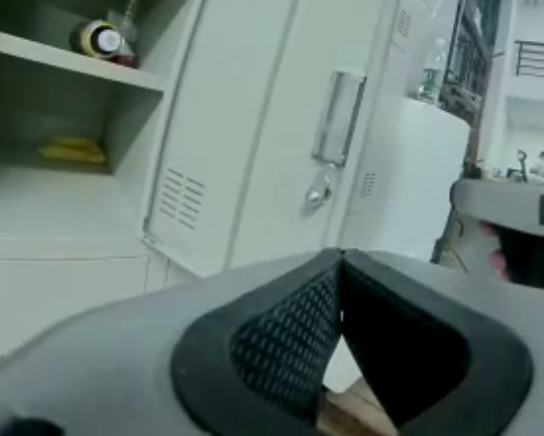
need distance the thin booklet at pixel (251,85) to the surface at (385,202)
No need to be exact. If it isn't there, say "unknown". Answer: unknown
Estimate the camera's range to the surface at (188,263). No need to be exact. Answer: 0.39 metres
